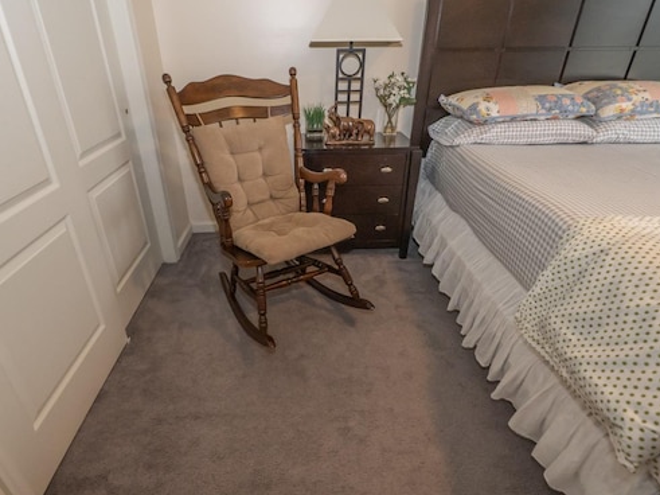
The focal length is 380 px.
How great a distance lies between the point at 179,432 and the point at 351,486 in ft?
2.11

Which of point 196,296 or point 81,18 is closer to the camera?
point 81,18

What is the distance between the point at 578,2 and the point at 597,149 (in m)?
0.91

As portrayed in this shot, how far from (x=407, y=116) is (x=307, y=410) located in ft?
6.64

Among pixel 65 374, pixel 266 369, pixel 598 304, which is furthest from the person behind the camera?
pixel 266 369

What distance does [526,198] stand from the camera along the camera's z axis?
1.56 m

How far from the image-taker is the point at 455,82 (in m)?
2.46

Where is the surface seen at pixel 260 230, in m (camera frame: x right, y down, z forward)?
(-0.35, -0.08, 1.84)

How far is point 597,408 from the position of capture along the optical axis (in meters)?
1.00

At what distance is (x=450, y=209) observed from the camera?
7.50ft

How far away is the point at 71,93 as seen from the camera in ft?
4.61

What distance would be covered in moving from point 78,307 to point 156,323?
0.54 metres

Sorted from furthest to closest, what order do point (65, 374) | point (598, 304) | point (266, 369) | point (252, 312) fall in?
point (252, 312) → point (266, 369) → point (65, 374) → point (598, 304)

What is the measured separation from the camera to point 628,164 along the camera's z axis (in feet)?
6.27

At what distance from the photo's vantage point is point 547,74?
8.23 feet

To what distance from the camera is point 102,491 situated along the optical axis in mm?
1162

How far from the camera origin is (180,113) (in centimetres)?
172

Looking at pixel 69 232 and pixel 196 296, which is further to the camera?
pixel 196 296

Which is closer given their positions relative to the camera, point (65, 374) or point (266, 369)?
point (65, 374)

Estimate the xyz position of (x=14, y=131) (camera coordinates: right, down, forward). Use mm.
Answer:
(-940, -345, 1076)

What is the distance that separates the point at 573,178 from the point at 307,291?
136 centimetres

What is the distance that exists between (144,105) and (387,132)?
1425mm

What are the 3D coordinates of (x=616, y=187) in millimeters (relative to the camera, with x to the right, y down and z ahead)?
(1129, -236, 1626)
